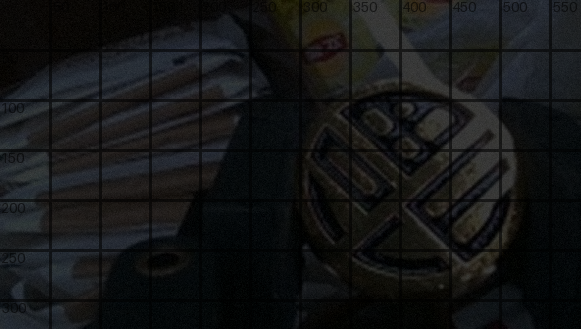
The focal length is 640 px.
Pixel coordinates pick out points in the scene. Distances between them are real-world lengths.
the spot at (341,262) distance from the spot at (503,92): 8 centimeters
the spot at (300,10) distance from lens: 17 centimeters
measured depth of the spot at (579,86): 15 centimeters
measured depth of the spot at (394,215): 8 centimeters
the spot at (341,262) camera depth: 8 centimeters
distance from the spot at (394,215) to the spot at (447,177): 1 centimeter
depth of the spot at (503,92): 14 centimeters
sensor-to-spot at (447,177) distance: 8 centimeters
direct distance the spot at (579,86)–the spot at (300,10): 7 centimeters
